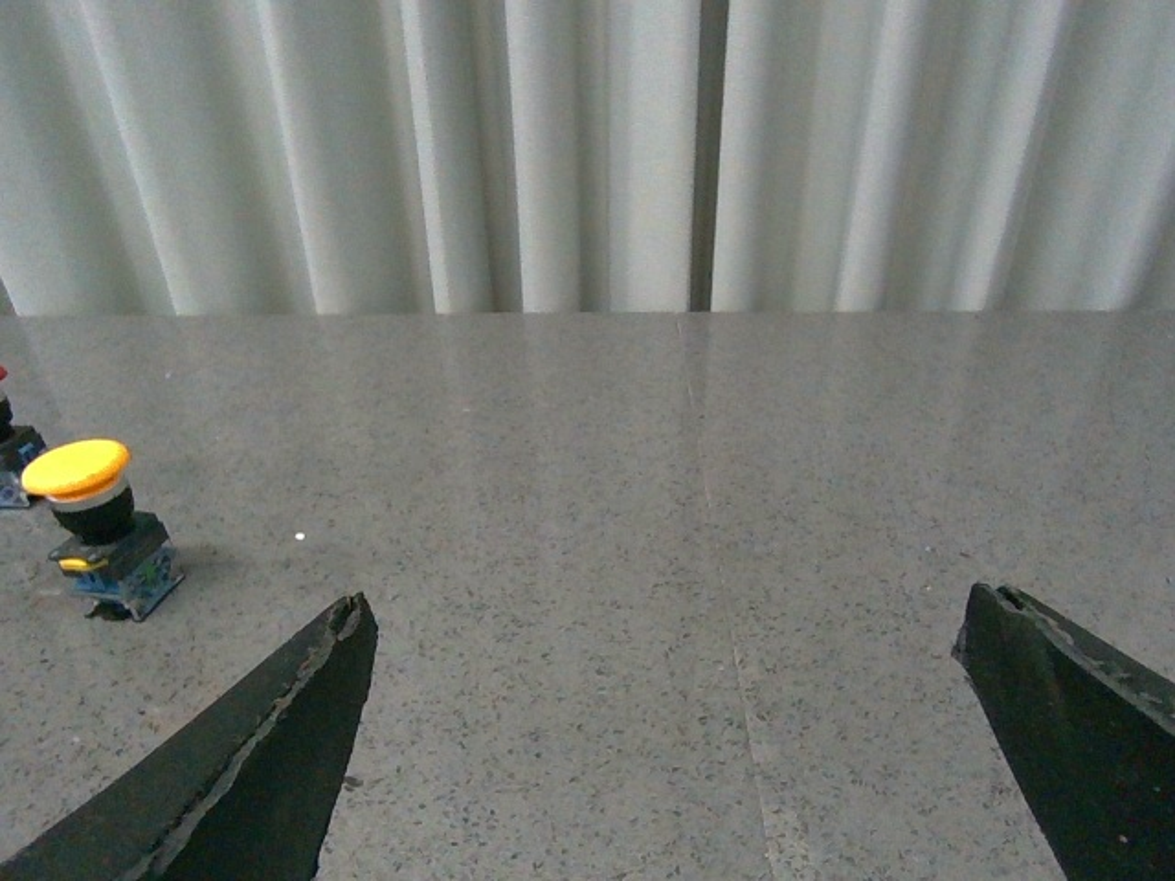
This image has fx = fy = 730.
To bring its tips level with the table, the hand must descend 6.5 inches.
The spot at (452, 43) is 8.6 inches above the table.
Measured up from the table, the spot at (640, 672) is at 0.0 inches.
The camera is 9.3 inches above the table.
